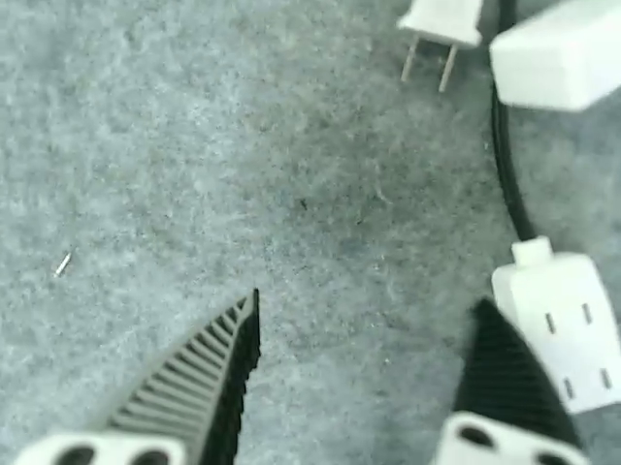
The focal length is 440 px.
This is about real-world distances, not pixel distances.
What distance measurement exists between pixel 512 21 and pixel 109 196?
116mm

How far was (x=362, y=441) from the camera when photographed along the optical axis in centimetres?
13.8

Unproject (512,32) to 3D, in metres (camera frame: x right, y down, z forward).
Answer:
(0.051, -0.047, 0.107)

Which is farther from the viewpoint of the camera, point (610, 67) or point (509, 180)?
point (509, 180)

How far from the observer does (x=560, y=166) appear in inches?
4.92

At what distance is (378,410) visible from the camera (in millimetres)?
136

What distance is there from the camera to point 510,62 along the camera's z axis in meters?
0.104

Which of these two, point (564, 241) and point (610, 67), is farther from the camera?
point (564, 241)

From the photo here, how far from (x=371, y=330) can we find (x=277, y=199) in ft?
0.159

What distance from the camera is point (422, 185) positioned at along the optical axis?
0.407 feet

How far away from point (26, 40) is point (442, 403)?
0.506ft

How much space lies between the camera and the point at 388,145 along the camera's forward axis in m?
0.121

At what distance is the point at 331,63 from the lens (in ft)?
0.378

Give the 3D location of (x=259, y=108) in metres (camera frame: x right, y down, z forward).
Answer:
(-0.011, -0.032, 0.117)

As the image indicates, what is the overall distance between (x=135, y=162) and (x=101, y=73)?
24mm

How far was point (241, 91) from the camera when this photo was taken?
116 millimetres

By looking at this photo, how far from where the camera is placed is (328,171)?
12.2 cm

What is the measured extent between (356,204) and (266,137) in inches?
1.23

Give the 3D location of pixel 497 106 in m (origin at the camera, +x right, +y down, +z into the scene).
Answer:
(0.053, -0.033, 0.119)

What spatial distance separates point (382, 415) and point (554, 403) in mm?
64
